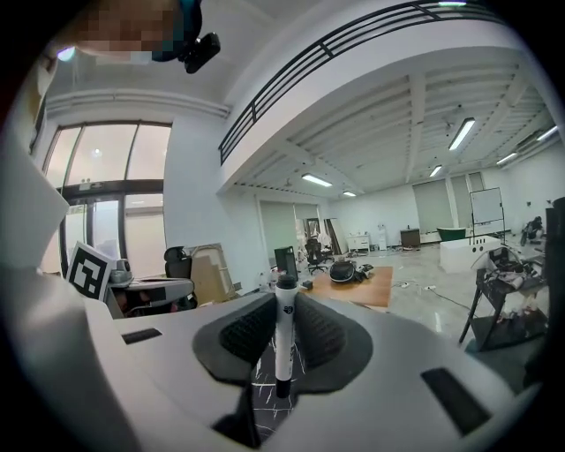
lens-to-wooden table distance ... 132cm
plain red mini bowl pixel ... plain red mini bowl not visible
